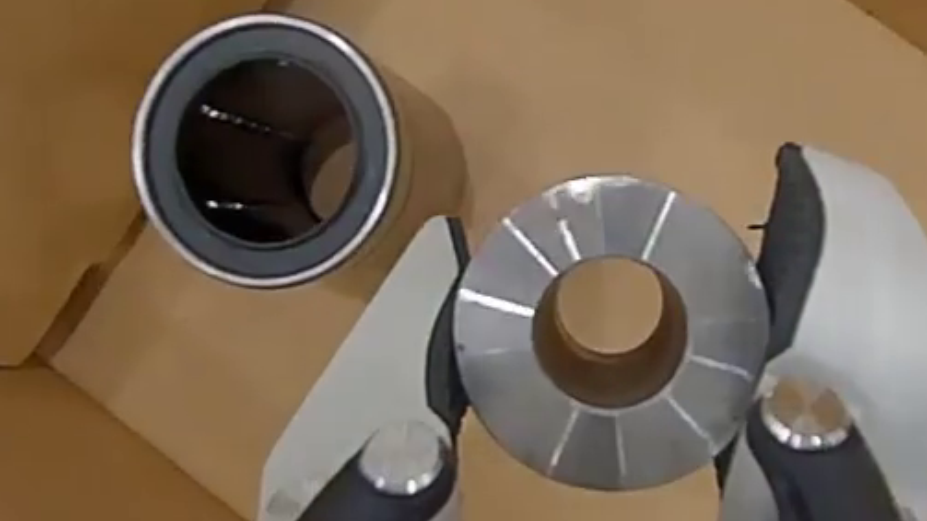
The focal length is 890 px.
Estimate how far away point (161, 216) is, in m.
0.162
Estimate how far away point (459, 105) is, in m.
0.226
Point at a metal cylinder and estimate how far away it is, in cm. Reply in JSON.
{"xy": [284, 161], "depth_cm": 20.2}
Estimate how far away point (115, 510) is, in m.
0.201
